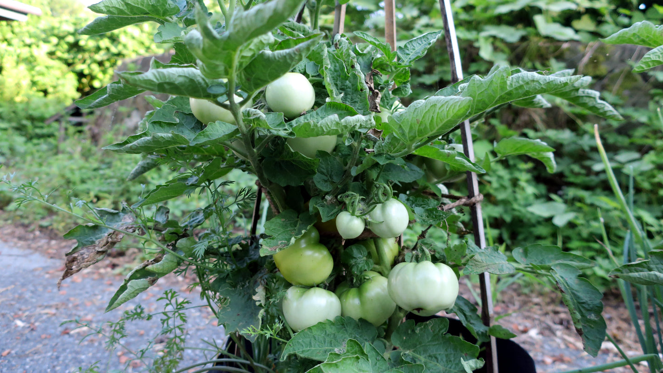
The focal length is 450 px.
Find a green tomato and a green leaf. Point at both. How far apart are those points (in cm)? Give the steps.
Green tomato: at (423, 286), depth: about 46.4 cm
Green leaf: at (509, 86), depth: about 42.1 cm
Gap across the image: about 21.0 cm
Depth gap = 46.4 - 42.1 = 4.3 cm
Total distance = sqrt(gap across the image^2 + depth gap^2) = sqrt(21.0^2 + 4.3^2) = 21.4 cm
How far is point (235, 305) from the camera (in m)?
0.536
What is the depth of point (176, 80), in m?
0.351
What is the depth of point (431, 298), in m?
0.467
